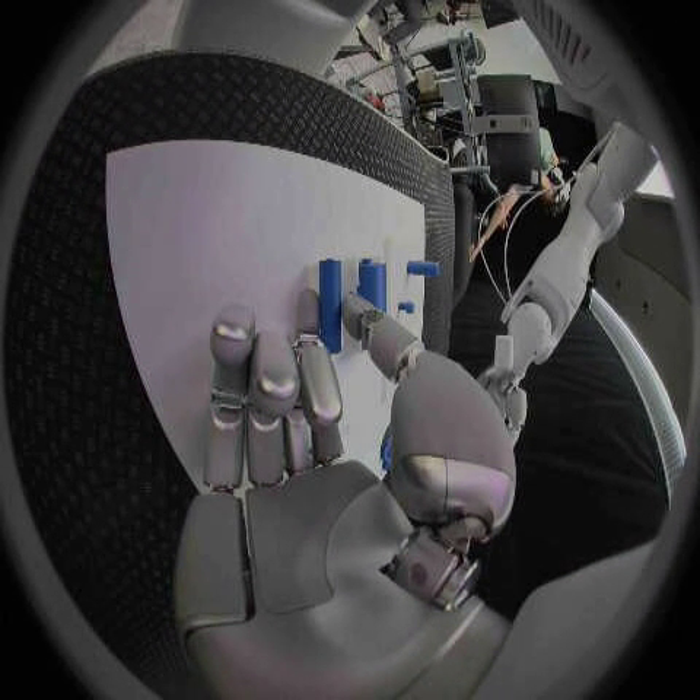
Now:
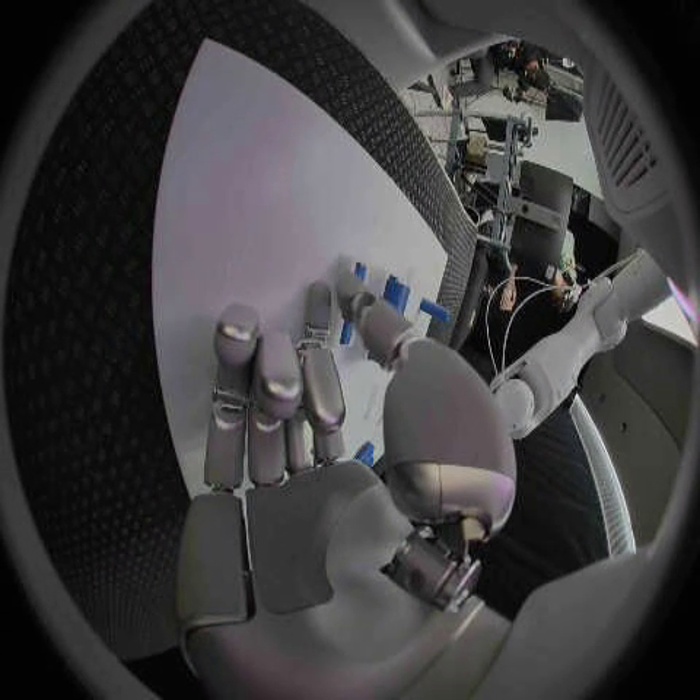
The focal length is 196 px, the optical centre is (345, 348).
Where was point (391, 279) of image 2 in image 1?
[365, 263]
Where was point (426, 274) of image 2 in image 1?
[406, 236]
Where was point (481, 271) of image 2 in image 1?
[467, 203]
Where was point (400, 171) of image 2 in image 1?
[351, 153]
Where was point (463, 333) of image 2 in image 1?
[465, 270]
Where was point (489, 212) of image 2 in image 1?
[458, 141]
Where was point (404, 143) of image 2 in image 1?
[347, 124]
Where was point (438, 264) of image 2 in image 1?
[416, 220]
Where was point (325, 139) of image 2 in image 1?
[263, 167]
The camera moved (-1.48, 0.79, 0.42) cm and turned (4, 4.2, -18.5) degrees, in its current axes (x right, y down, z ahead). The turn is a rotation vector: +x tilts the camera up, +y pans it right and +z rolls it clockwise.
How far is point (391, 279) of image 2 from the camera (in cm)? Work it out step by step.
Same point in image 1: (365, 263)
Lens distortion: too large to triangulate
Estimated depth ≈ 15.1 cm
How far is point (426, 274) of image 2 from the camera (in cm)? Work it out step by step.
Same point in image 1: (406, 236)
Lens distortion: too large to triangulate
Estimated depth ≈ 24.9 cm
